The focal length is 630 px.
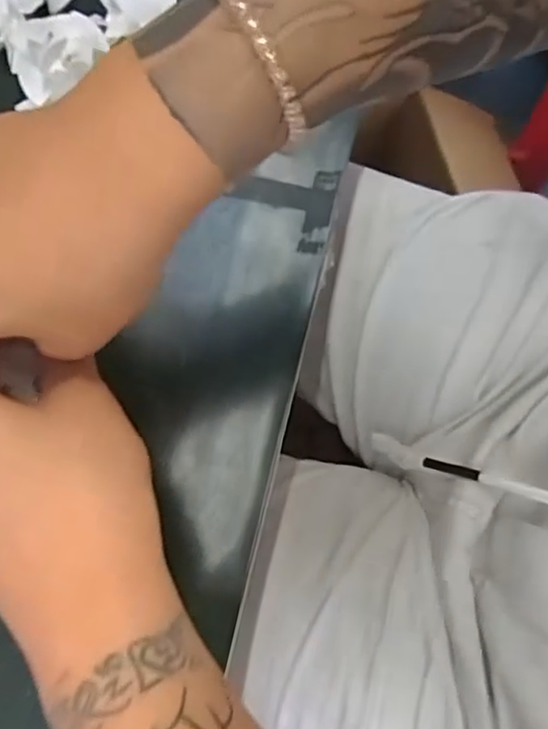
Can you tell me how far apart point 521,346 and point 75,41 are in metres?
0.332

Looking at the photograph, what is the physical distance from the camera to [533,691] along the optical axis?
0.333m

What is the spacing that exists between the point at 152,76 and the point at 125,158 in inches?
0.90

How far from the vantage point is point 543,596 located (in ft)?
1.117

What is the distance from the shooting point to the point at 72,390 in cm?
22.4

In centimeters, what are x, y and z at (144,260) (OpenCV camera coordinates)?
(-3.9, -3.2, 18.8)

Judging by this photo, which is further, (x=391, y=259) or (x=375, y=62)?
(x=391, y=259)

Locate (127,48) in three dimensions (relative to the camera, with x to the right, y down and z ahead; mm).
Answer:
(-42, -90, 175)

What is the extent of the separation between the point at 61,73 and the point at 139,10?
60mm

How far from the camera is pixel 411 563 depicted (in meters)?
0.396

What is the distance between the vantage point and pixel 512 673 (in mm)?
342

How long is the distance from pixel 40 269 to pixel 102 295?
0.068ft

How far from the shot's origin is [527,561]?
0.351 meters

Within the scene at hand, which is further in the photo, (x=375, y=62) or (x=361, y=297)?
(x=361, y=297)

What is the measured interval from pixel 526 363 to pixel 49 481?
328 millimetres

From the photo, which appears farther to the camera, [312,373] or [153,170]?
[312,373]

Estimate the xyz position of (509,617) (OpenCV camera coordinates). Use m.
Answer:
(0.124, 0.134, 0.351)

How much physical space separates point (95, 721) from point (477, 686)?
254mm

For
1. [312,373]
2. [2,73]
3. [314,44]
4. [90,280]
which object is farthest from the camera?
[312,373]

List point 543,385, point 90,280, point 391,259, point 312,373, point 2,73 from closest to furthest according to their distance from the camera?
point 90,280
point 2,73
point 543,385
point 391,259
point 312,373

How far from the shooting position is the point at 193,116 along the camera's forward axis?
0.164 metres

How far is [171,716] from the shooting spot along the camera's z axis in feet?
0.560

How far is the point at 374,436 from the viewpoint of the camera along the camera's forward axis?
1.482ft
